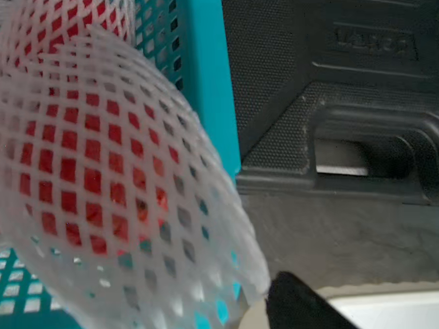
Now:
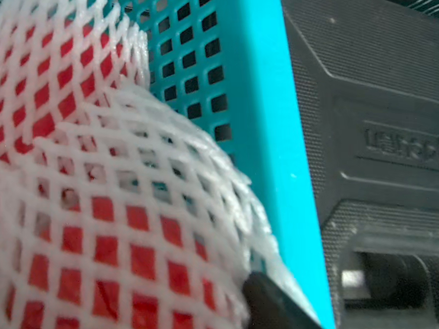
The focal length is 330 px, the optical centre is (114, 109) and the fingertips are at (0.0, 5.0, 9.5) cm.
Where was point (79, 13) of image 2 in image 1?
out of view
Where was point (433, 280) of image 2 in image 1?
[417, 156]
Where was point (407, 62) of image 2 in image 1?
out of view
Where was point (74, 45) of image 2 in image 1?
out of view
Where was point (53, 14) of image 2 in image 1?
out of view
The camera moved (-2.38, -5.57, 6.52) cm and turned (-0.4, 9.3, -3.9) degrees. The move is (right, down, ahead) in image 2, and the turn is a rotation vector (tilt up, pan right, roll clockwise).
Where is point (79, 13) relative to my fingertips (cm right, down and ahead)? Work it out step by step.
In image 1: out of view, so can't triangulate
Depth: about 12.8 cm
Right of the camera: about -1.4 cm
Down from the camera: about -3.5 cm
From the fingertips = (right, down, depth) - fingertips = (-1.4, -3.5, 12.8) - (0.0, 5.0, 9.5) = (-1.4, -8.5, 3.3) cm
If I closed now, would that point be between the fingertips? no
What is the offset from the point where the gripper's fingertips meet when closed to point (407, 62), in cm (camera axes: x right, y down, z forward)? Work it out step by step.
In image 1: out of view, so can't triangulate
Depth: about 21.1 cm
Right of the camera: about 18.8 cm
Down from the camera: about -2.8 cm
From the fingertips = (right, down, depth) - fingertips = (18.8, -2.8, 21.1) - (0.0, 5.0, 9.5) = (18.8, -7.8, 11.6) cm
If I closed now, would that point be between the fingertips? no
